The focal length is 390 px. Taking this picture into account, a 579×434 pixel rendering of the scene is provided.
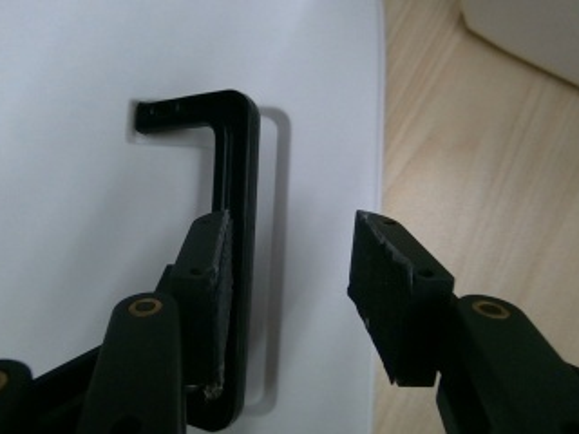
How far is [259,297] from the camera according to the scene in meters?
0.140

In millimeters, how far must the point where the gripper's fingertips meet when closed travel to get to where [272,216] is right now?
30

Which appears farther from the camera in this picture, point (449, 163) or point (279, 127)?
point (449, 163)

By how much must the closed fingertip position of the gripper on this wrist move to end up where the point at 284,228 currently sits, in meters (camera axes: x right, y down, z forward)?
(-0.002, -0.003, 0.028)

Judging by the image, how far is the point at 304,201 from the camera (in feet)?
0.467

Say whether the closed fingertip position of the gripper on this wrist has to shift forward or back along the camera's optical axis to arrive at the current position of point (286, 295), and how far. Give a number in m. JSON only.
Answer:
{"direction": "forward", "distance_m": 0.026}

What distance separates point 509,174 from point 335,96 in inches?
3.57

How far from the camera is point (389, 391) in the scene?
0.169 metres

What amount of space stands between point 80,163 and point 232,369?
93mm

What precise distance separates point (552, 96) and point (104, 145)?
19.2cm

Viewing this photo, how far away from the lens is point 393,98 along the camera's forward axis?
6.99 inches

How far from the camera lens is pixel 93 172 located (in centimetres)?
13.8

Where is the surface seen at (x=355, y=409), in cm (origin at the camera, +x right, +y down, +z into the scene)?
(2.3, 6.8, 14.0)

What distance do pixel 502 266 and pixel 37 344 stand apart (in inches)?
7.47

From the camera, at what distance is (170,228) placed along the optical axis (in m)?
0.139

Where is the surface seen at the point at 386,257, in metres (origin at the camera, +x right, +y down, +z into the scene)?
(0.021, 0.009, 0.087)

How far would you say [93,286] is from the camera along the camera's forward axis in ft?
0.447

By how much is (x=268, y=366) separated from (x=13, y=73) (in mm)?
143

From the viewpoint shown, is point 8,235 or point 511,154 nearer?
point 8,235

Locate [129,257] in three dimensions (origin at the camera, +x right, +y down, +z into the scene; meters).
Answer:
(-0.058, 0.015, 0.137)

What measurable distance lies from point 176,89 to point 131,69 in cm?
1.9

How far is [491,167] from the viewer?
7.07 inches

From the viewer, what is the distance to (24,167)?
0.136 meters

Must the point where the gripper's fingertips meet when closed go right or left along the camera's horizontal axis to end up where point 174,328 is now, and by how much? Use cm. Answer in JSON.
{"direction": "left", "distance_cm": 1.9}

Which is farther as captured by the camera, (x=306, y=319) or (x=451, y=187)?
(x=451, y=187)
